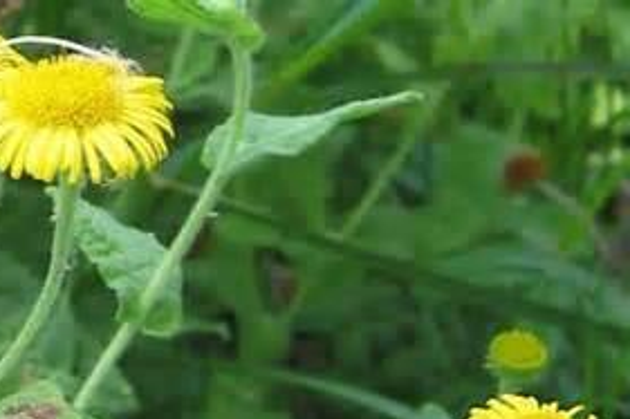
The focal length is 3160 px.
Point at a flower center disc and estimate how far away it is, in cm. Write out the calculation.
Location: (68, 95)
Endpoints: (10, 97), (119, 90)
Span in the image = √((119 - 10)² + (97 - 90)²) = 109 px
Physical span ≈ 1.4 cm
Distance = focal length × physical span / span in the image = 3160 × 1.4 / 109 = 40.6 cm
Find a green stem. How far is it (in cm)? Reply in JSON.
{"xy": [90, 384], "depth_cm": 44.9}
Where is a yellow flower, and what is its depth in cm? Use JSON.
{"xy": [72, 119], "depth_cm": 40.4}
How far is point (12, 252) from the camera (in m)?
0.591
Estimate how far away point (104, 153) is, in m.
0.399
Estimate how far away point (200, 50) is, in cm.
59.2
